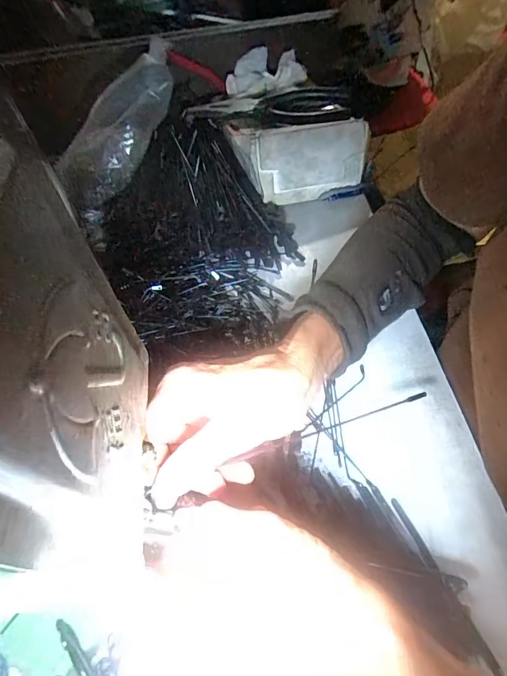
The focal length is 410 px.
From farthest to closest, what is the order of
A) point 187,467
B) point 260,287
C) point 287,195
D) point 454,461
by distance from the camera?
point 287,195
point 260,287
point 454,461
point 187,467

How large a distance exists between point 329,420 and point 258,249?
0.187 meters

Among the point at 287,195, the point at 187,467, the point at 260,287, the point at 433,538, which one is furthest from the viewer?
the point at 287,195

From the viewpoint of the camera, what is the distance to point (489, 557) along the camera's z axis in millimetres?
253

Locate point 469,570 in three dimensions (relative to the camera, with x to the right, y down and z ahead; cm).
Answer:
(13.2, 14.2, 25.1)

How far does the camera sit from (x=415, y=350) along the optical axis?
1.114 ft

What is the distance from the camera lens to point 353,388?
1.070ft

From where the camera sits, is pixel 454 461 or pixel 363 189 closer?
pixel 454 461

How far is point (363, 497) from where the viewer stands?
280 mm

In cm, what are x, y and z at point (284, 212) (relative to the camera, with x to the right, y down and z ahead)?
(3.3, -13.4, 44.0)

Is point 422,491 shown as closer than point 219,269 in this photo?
Yes

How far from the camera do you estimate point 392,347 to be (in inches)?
13.51

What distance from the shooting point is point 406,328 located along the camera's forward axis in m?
0.347

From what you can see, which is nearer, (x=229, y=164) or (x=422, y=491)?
(x=422, y=491)

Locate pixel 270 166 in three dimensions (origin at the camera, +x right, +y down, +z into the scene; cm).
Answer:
(1.7, -17.4, 41.4)

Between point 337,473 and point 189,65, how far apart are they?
0.458 meters

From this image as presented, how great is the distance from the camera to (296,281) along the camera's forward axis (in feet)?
1.294

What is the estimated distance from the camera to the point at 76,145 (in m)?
0.427

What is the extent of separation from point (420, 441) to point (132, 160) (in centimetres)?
38.1

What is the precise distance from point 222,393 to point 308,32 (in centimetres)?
49.7

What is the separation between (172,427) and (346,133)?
1.116ft

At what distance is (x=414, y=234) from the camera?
12.43 inches
